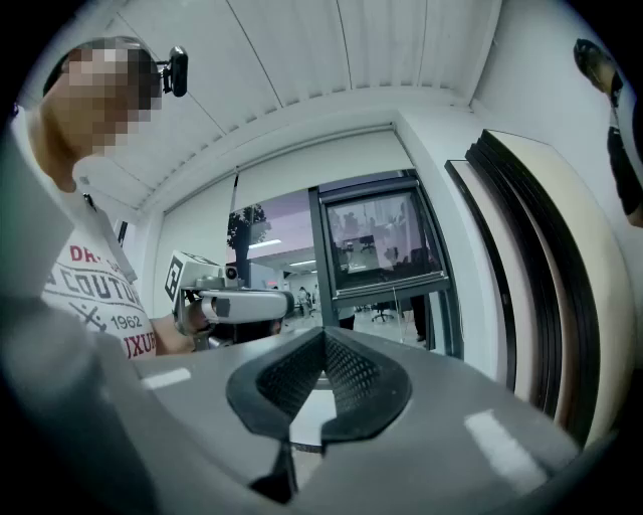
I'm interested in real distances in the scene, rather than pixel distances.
The spot at (x=208, y=176) and the spot at (x=215, y=283) are 204.3 centimeters apart.
distance from the spot at (x=383, y=249) to the spot at (x=397, y=152) is roughly 88.0 centimeters
How much farther the spot at (x=450, y=172) is than the spot at (x=215, y=283) from the camera: 57.5 centimeters.
The direct distance between the spot at (x=444, y=132) and the spot at (x=296, y=126) works out to 130.2 centimeters.
